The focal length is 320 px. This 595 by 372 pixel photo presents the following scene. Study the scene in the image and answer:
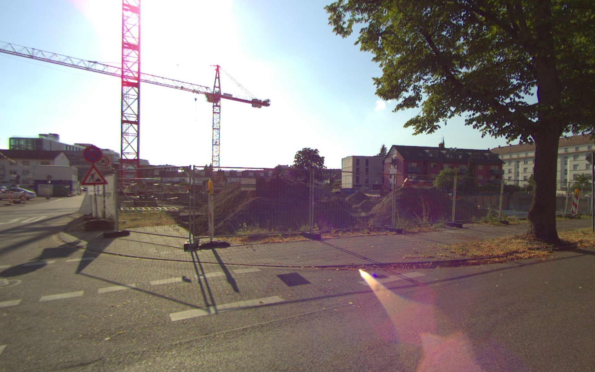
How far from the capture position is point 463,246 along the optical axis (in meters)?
8.18

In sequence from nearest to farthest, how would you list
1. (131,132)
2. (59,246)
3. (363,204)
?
(59,246)
(363,204)
(131,132)

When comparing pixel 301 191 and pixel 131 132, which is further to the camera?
pixel 131 132

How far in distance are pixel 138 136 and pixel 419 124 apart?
118 ft

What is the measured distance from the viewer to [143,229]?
35.7ft

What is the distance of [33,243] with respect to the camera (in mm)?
8484

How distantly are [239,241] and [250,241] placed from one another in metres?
0.29

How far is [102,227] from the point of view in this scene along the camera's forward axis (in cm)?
1140

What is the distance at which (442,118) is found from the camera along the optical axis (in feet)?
47.1

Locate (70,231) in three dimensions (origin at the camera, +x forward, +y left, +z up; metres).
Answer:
(10.69, 7.49, -1.43)

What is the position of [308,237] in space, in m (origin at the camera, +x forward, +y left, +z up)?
(9.22, -0.31, -1.44)

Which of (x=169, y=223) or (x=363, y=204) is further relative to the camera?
(x=363, y=204)

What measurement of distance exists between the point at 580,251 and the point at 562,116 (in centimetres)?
390

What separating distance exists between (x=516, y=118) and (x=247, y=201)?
11.0 meters

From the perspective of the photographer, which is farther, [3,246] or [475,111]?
[475,111]

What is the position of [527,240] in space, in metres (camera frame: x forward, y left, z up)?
(9.35, -6.82, -1.55)

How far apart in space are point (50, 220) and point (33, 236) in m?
5.14

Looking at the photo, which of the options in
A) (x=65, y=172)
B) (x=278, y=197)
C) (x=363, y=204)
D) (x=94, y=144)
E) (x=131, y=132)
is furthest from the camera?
(x=65, y=172)

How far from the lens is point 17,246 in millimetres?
8092

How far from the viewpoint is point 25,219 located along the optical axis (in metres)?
14.8

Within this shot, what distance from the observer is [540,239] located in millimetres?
9481

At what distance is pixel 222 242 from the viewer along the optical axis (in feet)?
26.9

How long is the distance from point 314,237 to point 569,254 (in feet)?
21.5
